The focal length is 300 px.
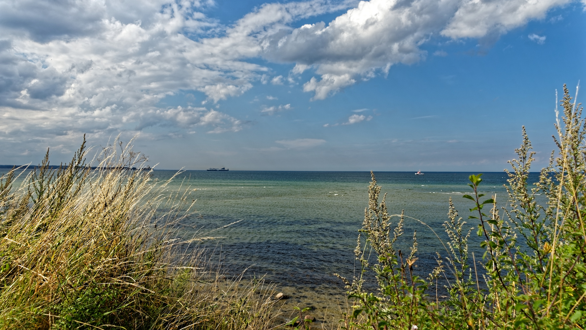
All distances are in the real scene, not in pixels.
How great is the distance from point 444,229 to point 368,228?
16.2 metres

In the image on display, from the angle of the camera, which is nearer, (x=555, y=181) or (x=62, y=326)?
(x=62, y=326)

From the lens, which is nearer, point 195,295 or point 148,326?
point 148,326

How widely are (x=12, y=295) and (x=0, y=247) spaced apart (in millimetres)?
799

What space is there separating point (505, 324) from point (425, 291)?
7605 mm

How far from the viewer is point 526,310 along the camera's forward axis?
2.37 m

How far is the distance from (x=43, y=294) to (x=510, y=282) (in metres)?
4.91

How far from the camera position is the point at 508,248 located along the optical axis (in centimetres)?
247

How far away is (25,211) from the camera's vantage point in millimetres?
5426

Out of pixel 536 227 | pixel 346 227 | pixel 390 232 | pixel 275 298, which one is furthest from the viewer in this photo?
pixel 346 227

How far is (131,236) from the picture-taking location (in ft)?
14.6

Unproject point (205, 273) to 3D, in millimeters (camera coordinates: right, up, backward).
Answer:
(-2492, -3117, -8531)

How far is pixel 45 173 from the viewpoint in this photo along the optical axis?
5762 mm

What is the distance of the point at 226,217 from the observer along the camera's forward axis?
70.7 feet

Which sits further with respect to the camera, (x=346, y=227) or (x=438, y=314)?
(x=346, y=227)

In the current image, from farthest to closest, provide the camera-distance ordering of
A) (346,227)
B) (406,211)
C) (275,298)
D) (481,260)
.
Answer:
(406,211), (346,227), (481,260), (275,298)

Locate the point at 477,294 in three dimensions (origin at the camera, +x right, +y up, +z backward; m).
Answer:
(1.87, -1.31, -3.02)

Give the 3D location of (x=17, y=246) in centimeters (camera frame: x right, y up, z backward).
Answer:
(-325, -97, -352)

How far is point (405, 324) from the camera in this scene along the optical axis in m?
2.46

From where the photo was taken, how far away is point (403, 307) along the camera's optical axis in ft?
8.02

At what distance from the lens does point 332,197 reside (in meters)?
37.3

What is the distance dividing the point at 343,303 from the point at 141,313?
18.9ft

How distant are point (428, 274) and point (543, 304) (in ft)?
29.9
